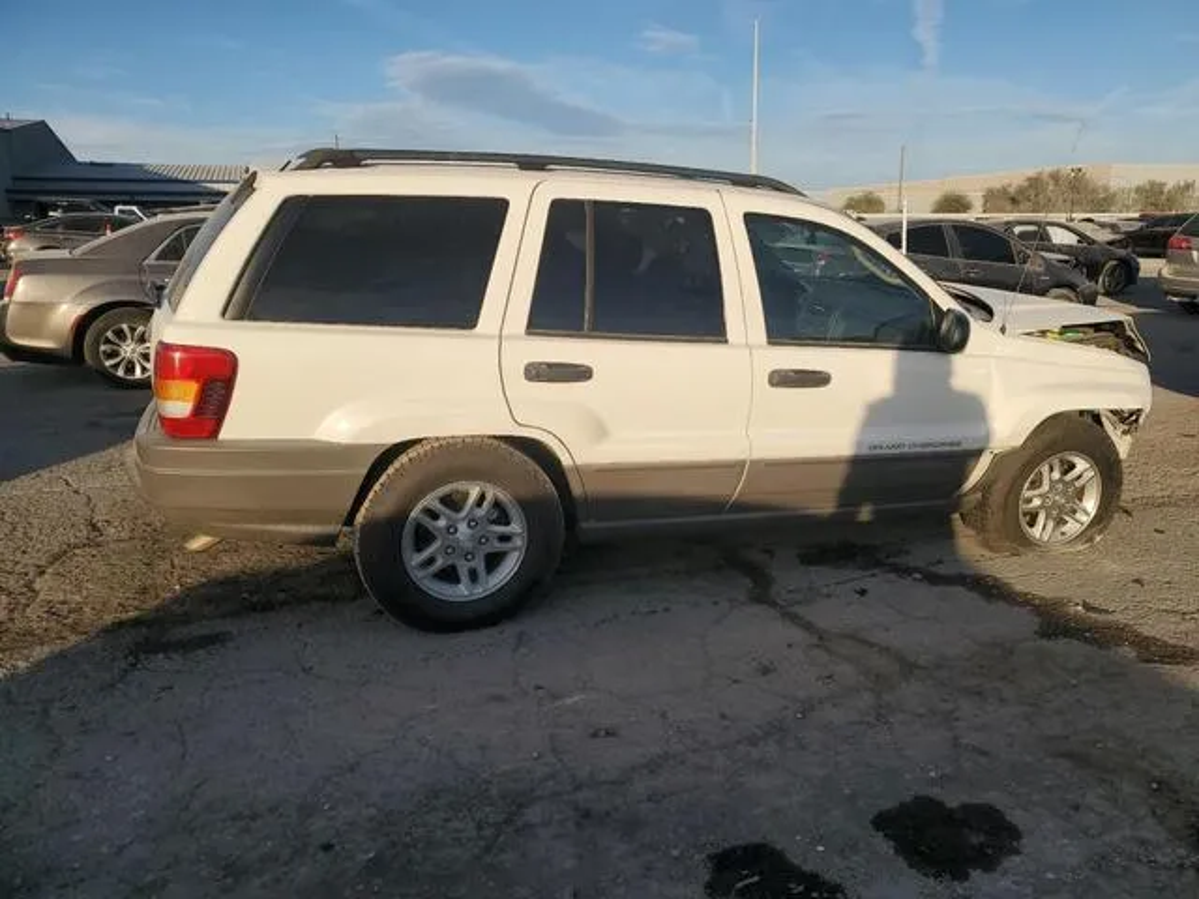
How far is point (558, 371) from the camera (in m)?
3.918
